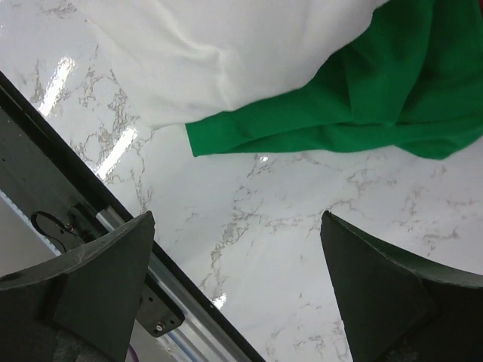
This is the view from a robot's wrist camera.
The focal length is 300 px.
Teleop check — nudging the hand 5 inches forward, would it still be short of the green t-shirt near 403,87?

No.

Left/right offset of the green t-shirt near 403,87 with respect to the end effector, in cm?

Looks like 10.1 centimeters to the right.

